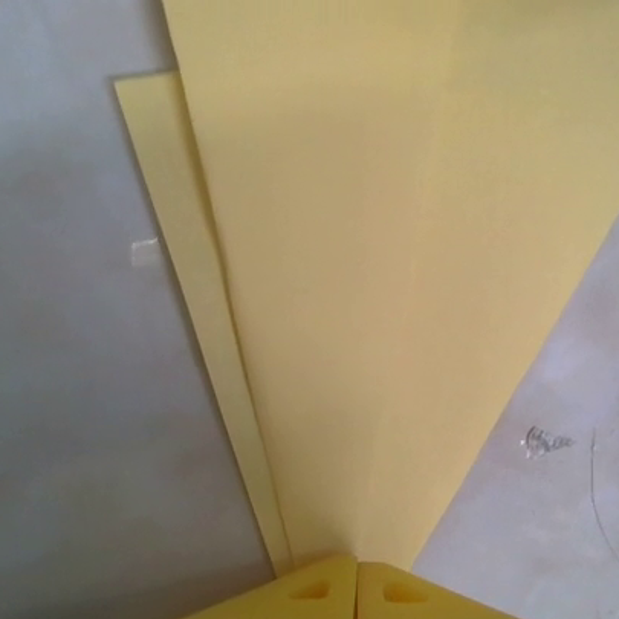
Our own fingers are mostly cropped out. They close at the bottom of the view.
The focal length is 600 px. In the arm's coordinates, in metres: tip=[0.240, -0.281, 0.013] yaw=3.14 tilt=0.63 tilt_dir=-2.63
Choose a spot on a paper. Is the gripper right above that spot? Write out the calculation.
Paper: at (410, 262)
Where the gripper would land: (351, 585)
Gap right in the picture ≈ 0.010 m
Gap up in the picture ≈ 0.050 m
Picture right, in the arm's axes = (cos(yaw), sin(yaw)) = (cos(3.14), sin(3.14)) = (-1.000, 0.002)
Picture up, in the arm's axes = (-sin(yaw), cos(yaw)) = (-0.002, -1.000)
Move = gap right · picture right + gap up · picture up = 0.010 · (-1.000, 0.002) + 0.050 · (-0.002, -1.000) = (-0.010, -0.050) m
Goal = tip + move = (0.240, -0.281) + (-0.010, -0.050) = (0.230, -0.331) m
Distance to move = √((-0.010)² + (-0.050)²) = 0.051 m
Lined up (within 0.02 m)? 0.051 ≥ 0.02, so no
